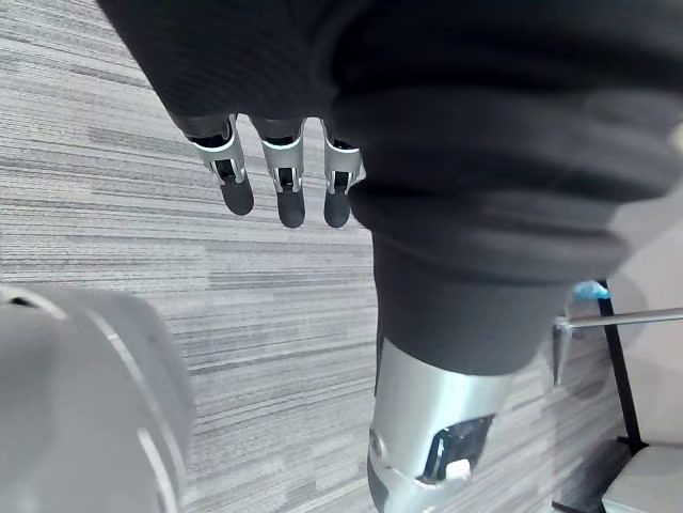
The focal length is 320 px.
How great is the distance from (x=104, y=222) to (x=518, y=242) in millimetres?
606

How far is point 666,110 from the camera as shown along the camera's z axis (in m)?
0.050

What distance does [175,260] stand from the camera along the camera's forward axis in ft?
1.781

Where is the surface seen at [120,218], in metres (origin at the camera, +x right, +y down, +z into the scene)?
(-0.364, -0.076, 0.511)

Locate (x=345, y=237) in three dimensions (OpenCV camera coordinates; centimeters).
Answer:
(-1.2, -6.7, 75.2)

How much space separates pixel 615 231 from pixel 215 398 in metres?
0.598

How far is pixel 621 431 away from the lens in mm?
1377

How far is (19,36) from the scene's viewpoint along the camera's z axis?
47.6cm

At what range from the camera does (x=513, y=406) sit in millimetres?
991

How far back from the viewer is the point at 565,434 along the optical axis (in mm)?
1122

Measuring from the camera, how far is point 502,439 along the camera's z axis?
935mm

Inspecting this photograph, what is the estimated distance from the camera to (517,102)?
5.1cm

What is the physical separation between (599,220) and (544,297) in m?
0.017

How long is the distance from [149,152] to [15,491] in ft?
1.774

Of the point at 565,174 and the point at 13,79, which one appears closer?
the point at 565,174

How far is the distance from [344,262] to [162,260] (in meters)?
0.360

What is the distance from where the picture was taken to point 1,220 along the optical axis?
43.6 centimetres

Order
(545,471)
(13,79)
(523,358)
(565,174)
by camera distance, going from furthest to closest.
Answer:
(545,471) > (13,79) > (523,358) > (565,174)

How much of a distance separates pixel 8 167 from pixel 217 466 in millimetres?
540

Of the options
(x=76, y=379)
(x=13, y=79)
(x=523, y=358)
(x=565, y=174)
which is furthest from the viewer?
(x=13, y=79)

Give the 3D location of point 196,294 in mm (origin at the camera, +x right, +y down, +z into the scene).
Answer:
(-262, 48, 552)

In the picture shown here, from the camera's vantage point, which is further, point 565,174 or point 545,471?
point 545,471
